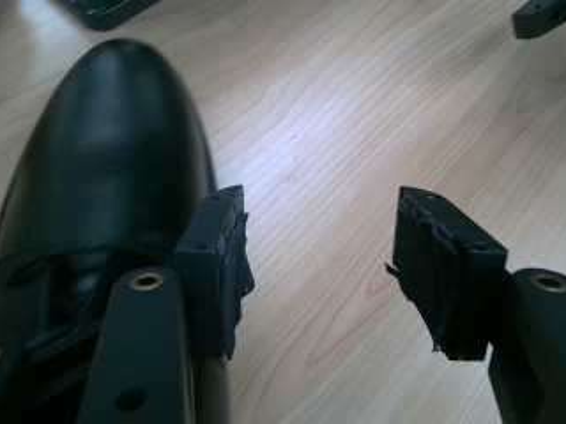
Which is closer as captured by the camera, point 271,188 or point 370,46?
point 271,188

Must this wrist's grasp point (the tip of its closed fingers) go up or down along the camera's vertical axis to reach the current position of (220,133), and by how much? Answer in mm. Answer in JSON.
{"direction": "up", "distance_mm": 49}

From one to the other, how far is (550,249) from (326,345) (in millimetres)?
161

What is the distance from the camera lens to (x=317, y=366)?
0.19 m

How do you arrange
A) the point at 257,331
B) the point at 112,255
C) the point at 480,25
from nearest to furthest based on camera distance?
the point at 112,255, the point at 257,331, the point at 480,25

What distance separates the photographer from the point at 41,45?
230 mm

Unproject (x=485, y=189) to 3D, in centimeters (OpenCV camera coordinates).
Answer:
(13.2, -1.4, 25.0)

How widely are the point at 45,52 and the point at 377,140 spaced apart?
8.30 inches

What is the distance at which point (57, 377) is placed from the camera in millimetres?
64

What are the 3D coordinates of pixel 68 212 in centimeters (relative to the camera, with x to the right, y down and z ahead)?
(-7.3, 0.0, 12.9)

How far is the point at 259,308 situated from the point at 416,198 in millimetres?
124

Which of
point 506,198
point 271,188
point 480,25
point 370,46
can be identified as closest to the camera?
point 271,188

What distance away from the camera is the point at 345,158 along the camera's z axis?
0.786 feet

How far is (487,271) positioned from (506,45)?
30.6 cm

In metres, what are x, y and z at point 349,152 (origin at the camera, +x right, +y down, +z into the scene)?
(0.042, -0.037, 0.241)

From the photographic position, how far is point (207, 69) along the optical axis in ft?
0.80

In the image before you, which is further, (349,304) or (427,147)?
(427,147)

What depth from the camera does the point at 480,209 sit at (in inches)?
9.60

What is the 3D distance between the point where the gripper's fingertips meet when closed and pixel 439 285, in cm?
4.1

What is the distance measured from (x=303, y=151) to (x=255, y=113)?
0.125 feet

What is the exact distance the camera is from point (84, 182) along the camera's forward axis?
13.8cm

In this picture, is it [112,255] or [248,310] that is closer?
[112,255]

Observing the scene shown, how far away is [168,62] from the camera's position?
234mm

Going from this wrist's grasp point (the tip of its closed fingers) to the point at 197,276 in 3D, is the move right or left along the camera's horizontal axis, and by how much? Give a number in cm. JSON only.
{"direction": "left", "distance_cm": 2.7}

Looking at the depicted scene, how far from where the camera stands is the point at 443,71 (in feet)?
0.92

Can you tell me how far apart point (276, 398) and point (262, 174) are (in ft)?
0.39

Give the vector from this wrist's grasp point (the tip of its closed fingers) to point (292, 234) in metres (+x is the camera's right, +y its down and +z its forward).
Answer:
(-0.005, 0.010, 0.104)
